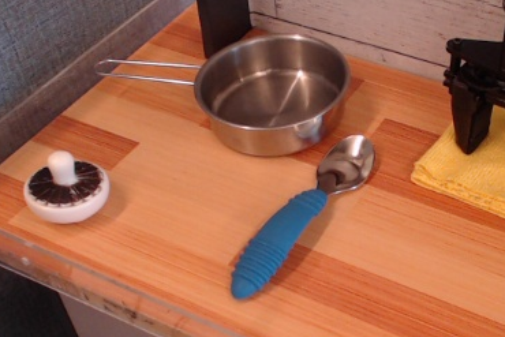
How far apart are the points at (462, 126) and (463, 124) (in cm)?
0.2
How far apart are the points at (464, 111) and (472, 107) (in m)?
0.007
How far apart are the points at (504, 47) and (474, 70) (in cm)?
3.5
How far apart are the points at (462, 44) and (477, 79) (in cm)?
2.2
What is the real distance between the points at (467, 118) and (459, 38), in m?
0.046
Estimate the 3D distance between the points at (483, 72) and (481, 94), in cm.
1.3
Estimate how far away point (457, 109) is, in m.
0.488
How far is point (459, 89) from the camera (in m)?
0.477
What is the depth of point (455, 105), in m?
0.487
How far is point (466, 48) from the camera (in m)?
0.473
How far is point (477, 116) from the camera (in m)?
0.492
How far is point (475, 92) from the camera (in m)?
0.474
